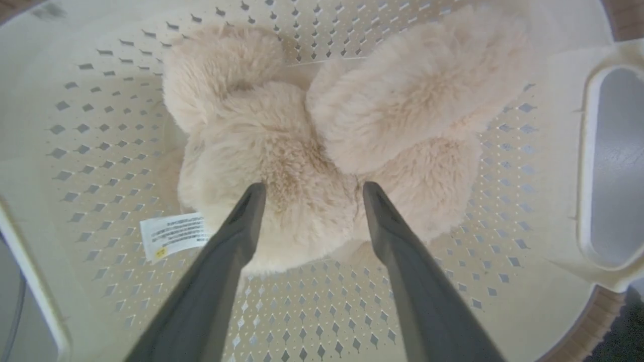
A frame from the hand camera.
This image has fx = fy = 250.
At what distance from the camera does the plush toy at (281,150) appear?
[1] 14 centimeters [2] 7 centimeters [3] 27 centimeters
[1]
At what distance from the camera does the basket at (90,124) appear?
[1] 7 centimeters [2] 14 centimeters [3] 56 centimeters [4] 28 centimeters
[2]
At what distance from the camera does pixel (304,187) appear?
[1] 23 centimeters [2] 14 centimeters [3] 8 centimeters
[2]
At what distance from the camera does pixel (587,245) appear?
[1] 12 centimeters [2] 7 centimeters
[1]
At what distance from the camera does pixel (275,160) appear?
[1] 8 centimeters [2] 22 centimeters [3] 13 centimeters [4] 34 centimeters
[3]
